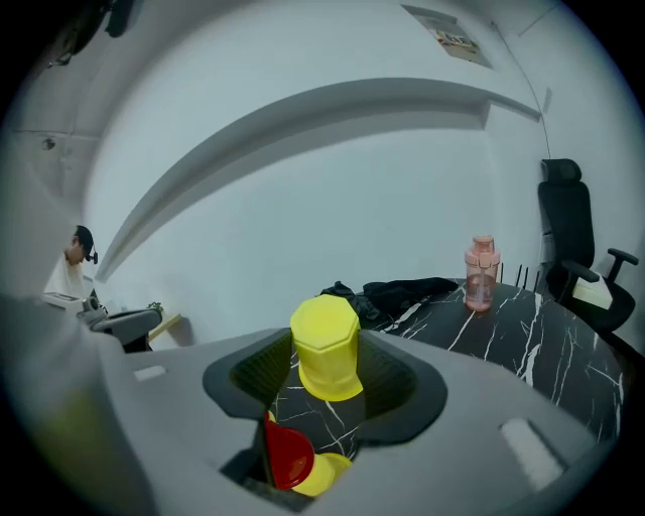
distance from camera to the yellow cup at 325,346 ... 3.7 in.
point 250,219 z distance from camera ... 25.5 in.
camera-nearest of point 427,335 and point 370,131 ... Point 427,335.
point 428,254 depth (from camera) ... 24.3 in.
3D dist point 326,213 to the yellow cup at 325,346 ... 22.5 in.
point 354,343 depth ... 3.9 in.
